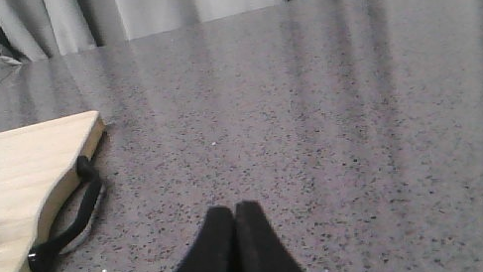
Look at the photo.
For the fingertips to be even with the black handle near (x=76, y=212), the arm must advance 17.4 centimeters.
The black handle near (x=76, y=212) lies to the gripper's left.
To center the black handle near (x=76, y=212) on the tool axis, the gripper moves 10.2 centimeters to the left and 10.3 centimeters down.
